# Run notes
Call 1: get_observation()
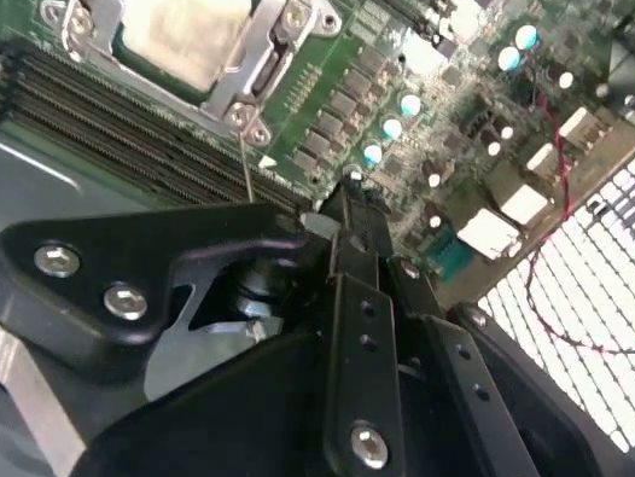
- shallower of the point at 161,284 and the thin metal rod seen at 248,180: the point at 161,284
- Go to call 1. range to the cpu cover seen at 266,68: 192 millimetres
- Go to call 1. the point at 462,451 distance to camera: 72 millimetres
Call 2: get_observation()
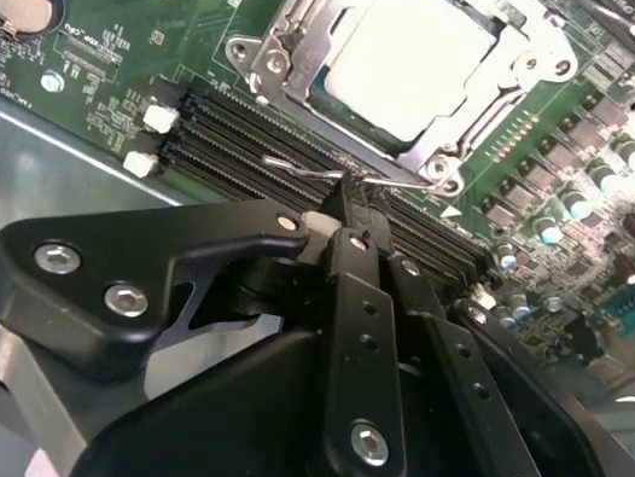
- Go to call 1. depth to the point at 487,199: 208 millimetres
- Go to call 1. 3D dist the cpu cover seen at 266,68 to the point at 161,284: 138 millimetres
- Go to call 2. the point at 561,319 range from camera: 229 millimetres
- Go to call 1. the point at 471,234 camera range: 203 millimetres
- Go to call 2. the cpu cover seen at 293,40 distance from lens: 154 millimetres
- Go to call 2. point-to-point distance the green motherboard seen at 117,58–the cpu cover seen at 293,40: 63 millimetres
